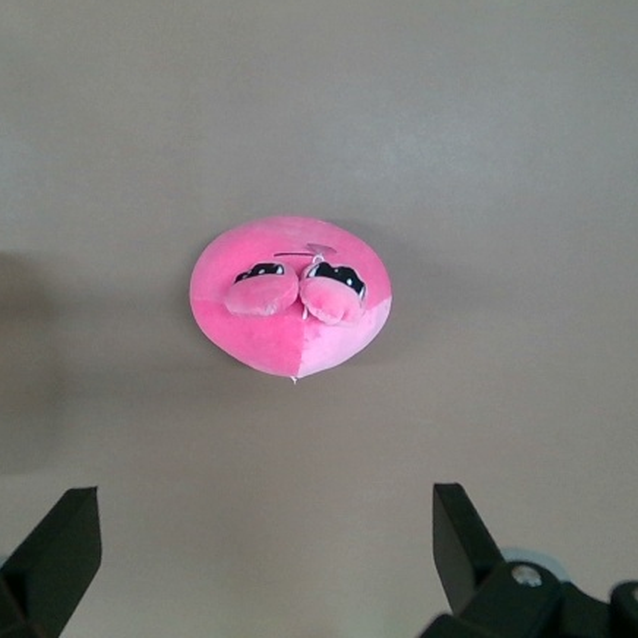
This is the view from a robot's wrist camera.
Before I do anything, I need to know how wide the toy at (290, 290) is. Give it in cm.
17.7 cm.
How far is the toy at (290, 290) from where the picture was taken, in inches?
17.0 in.
